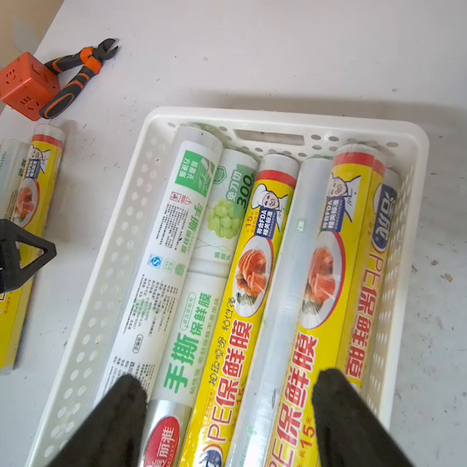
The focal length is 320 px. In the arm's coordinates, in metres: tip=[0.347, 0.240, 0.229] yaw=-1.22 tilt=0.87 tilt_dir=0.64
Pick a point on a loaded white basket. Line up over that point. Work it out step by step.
Loaded white basket: at (115, 239)
Spot straight below the gripper: (290, 364)
Gap right in the image ~ -0.160 m
Gap up in the image ~ 0.100 m
Image right, in the arm's axes = (cos(yaw), sin(yaw)) = (cos(-1.22), sin(-1.22)) = (0.344, -0.939)
Image up, in the arm's axes = (-sin(yaw), cos(yaw)) = (0.939, 0.344)
Move = gap right * image right + gap up * image up = -0.160 * (0.344, -0.939) + 0.100 * (0.939, 0.344) = (0.039, 0.185) m
Goal = tip + move = (0.347, 0.240) + (0.039, 0.185) = (0.386, 0.425) m
Length of the move = sqrt(0.039**2 + 0.185**2) = 0.189 m
Already lined up (within 0.02 m)? 0.189 >= 0.02, so no
